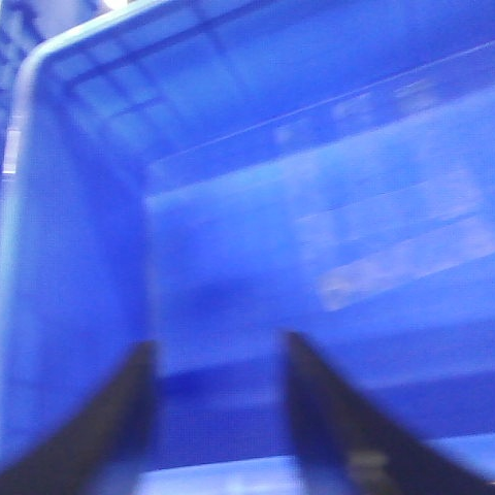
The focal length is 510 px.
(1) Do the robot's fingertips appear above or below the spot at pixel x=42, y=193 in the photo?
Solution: below
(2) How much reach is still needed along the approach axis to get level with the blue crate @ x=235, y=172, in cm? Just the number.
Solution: 36
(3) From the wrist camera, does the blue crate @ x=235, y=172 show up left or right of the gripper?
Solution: right
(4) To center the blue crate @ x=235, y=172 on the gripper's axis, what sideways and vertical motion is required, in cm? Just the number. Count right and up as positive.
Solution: 2, -4
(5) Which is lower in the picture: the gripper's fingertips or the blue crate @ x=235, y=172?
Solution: the gripper's fingertips
